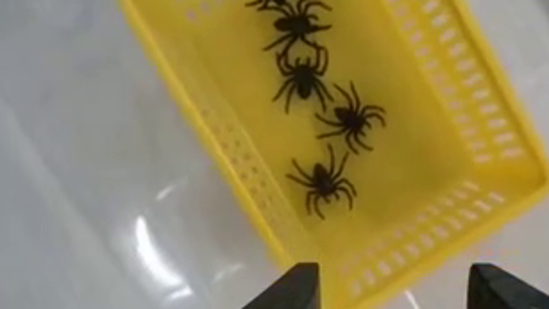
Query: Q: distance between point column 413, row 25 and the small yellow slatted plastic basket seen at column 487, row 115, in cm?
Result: about 5.3 cm
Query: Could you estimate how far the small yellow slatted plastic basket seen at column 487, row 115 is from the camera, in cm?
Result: about 24.1 cm
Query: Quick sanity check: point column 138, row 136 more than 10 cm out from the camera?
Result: yes
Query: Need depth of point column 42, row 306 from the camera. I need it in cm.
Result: about 27.4 cm
